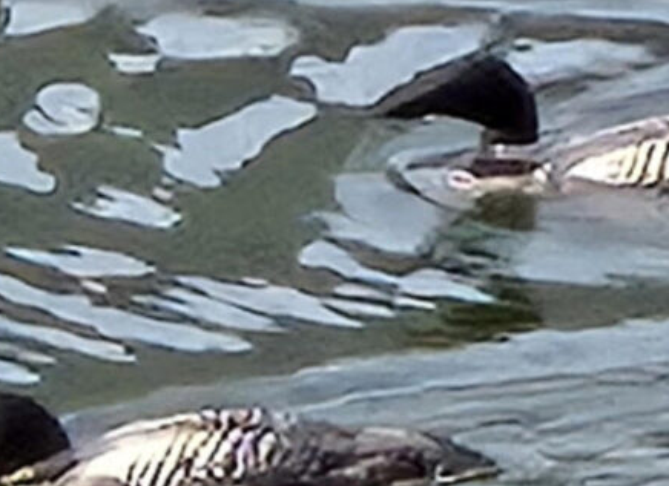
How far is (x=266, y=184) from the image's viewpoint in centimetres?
1152

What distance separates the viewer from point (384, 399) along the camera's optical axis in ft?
33.4

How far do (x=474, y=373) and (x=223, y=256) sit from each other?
0.96 m

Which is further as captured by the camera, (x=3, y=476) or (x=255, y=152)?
(x=255, y=152)

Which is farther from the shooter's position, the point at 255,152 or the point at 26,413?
the point at 255,152

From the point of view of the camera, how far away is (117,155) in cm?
1173

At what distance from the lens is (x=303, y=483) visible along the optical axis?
9.62 meters

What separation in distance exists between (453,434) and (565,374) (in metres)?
0.47

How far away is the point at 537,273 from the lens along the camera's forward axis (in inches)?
435

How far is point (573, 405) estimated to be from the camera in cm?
1004

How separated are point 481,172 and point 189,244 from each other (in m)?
0.92

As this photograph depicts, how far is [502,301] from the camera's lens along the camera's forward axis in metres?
10.8

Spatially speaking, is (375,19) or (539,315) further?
(375,19)

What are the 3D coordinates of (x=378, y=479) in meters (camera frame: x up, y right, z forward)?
(-0.52, 0.10, 9.61)

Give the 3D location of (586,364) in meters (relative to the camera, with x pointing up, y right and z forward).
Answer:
(-0.29, 0.60, 10.29)

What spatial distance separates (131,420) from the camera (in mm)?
10105

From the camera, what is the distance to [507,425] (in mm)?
9961

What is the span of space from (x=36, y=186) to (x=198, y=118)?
0.61 m

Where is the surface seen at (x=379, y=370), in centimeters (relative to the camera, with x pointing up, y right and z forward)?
(-30, 11, 1034)

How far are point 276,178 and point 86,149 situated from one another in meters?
0.56

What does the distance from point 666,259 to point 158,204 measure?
1369 mm
